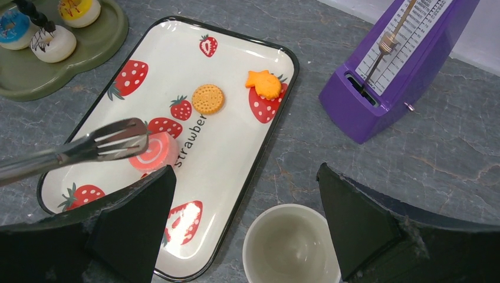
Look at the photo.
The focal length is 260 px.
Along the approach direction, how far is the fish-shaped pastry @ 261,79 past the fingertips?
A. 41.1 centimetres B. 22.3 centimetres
B. 22.3 centimetres
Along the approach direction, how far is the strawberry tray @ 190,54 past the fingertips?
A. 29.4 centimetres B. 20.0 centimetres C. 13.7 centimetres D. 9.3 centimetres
A. 29.4 centimetres
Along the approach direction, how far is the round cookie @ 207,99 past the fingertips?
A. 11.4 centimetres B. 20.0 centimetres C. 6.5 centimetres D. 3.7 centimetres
B. 20.0 centimetres
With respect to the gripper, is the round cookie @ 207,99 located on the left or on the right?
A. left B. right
A. left
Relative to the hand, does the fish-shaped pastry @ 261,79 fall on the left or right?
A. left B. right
B. right
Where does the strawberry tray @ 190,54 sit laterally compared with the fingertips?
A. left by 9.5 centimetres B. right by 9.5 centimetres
A. left by 9.5 centimetres
